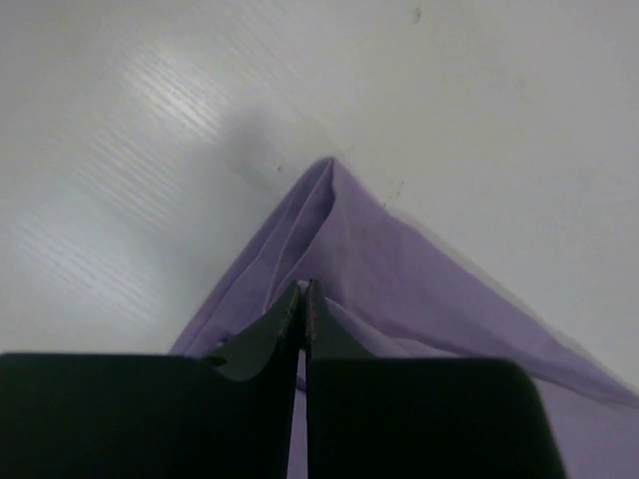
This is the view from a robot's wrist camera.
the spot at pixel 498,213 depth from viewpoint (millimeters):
256
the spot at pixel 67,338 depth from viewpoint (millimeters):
217
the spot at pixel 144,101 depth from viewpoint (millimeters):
199
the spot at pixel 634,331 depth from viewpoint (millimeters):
306
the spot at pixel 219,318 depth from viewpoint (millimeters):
228
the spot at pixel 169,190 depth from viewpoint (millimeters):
211
